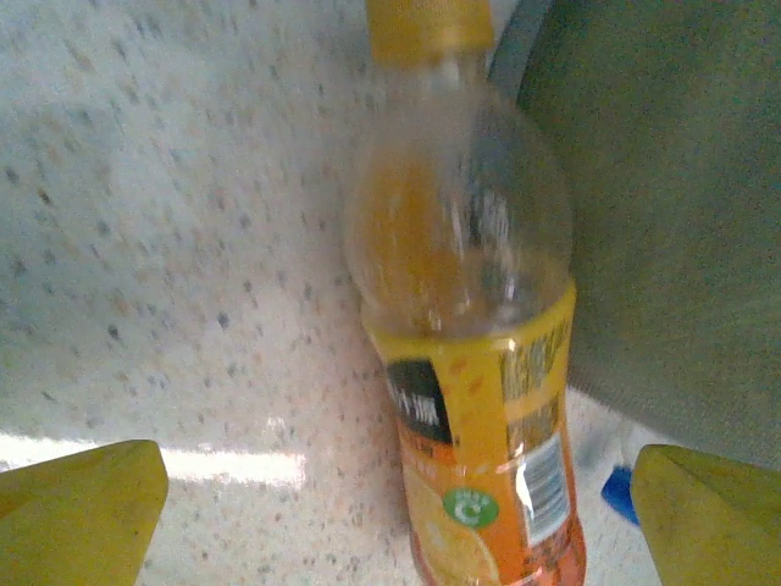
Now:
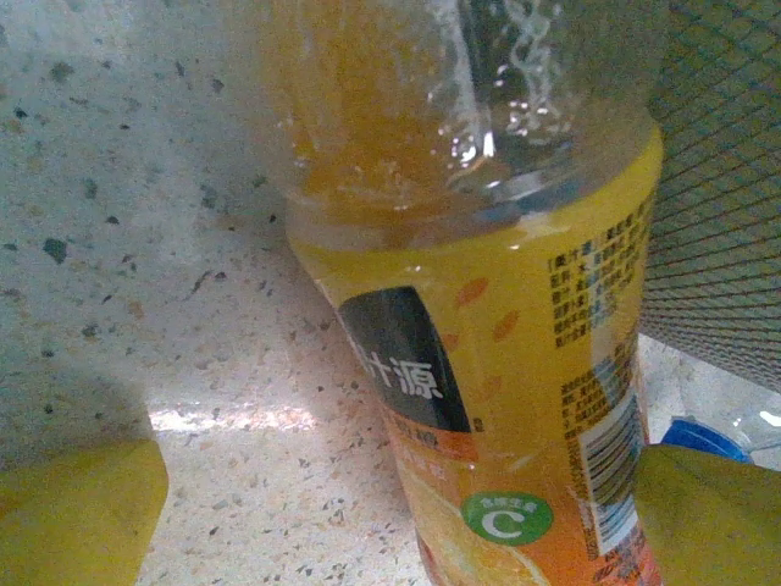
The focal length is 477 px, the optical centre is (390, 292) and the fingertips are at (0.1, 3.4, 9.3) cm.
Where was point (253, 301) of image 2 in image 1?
[324, 357]
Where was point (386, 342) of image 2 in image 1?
[411, 384]
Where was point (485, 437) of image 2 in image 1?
[460, 450]
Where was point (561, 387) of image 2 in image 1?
[506, 425]
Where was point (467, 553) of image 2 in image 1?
[444, 534]
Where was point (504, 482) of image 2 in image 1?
[470, 482]
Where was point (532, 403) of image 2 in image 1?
[488, 432]
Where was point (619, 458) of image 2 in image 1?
[546, 475]
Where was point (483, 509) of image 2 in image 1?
[456, 500]
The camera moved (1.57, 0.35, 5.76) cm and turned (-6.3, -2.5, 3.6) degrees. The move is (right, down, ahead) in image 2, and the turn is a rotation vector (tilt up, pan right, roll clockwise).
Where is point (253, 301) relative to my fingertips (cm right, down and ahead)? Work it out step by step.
Same point in image 1: (324, 357)
Lens distortion: small
With the camera's turn undone = (324, 357) rotated by (6.3, 2.5, -3.6) degrees = (348, 307)
Shift in x = 348 - 253 = 95 px
Pixels from centre = 348 - 390 = -42 px
Depth = (focal length * move right - pixels from centre * move ahead) / shift = (477 * 1.57 - (-42) * 5.76) / 95 = (748.89 - (-241.92)) / 95 = 990.81 / 95 = 10.4 cm
Right of the camera = (x - centre x) * depth / focal length = (253 - 390) * 10.4 / 477 = -3.0 cm
Down from the camera = (y - centre y) * depth / focal length = (301 - 292) * 10.4 / 477 = 0.2 cm
Offset = (right, down, depth) - fingertips = (-3.0, 0.2, 10.4) - (0.1, 3.4, 9.3) = (-3.1, -3.2, 1.1) cm
If I closed now, would that point be between the fingertips? no
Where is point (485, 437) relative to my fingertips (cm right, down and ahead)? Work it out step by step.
Same point in image 1: (460, 450)
Lens distortion: small
With the camera's turn undone = (460, 450) rotated by (6.3, 2.5, -3.6) degrees = (487, 389)
Shift in y = 389 - 437 = -48 px
Pixels from centre = 389 - 292 = 97 px
Depth = (focal length * move down - pixels from centre * move ahead) / shift = (477 * 0.35 - 97 * 5.76) / (-48) = (166.95 - 558.72) / (-48) = -391.77 / (-48) = 8.2 cm
Right of the camera = (x - centre x) * depth / focal length = (485 - 390) * 8.2 / 477 = 1.6 cm
Down from the camera = (y - centre y) * depth / focal length = (437 - 292) * 8.2 / 477 = 2.5 cm
Offset = (right, down, depth) - fingertips = (1.6, 2.5, 8.2) - (0.1, 3.4, 9.3) = (1.5, -0.9, -1.1) cm
If I closed now, would that point be between the fingertips? maybe
